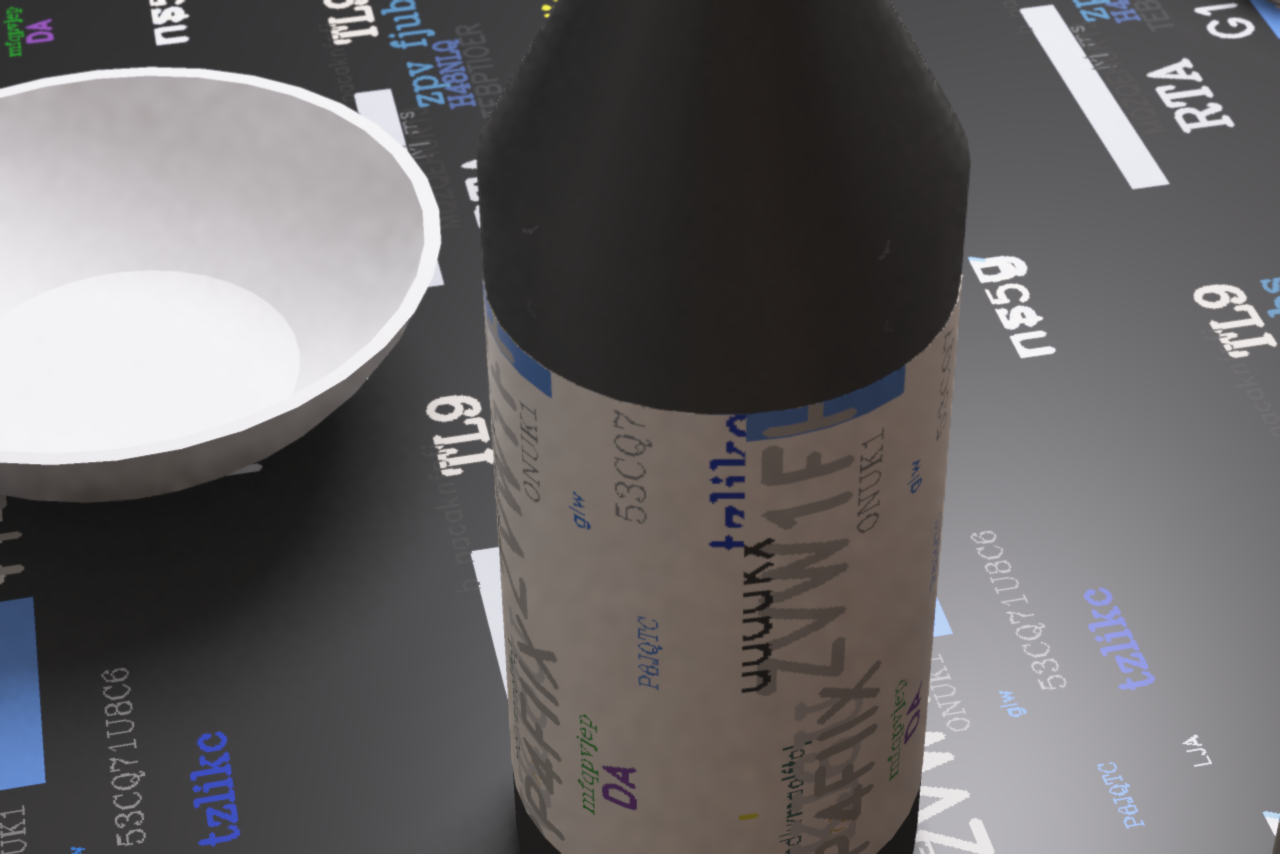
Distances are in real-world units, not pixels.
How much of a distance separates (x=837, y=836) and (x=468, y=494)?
126mm

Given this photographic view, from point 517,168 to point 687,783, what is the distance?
3.84 inches

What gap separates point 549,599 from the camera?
1.243ft

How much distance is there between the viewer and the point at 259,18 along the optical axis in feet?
2.069

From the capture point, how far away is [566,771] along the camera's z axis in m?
0.399

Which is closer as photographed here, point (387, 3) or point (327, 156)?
point (327, 156)

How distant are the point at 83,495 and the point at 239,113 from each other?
109 millimetres

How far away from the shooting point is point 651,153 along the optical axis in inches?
12.98

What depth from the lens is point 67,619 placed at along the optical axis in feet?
1.560

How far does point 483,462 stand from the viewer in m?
0.507

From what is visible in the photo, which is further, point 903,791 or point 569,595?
point 903,791

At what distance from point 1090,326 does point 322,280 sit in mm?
153

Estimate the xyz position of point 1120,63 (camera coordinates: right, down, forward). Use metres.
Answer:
(0.109, -0.082, 0.611)

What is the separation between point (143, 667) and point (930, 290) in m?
0.181

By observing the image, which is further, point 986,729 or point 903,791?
point 986,729

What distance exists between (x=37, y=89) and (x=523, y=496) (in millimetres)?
218

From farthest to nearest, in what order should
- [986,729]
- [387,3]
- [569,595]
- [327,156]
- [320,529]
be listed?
[387,3] > [327,156] > [320,529] > [986,729] > [569,595]

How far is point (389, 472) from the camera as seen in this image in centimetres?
50.5

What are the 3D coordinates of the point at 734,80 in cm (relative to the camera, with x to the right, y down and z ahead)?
(1.1, -4.2, 32.6)

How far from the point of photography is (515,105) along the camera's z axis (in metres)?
0.347

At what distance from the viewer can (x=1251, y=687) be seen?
45.9cm

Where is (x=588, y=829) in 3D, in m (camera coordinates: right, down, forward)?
(-0.008, 0.060, 0.403)

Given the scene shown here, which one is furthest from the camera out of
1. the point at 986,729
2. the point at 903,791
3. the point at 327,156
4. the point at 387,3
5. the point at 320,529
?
the point at 387,3
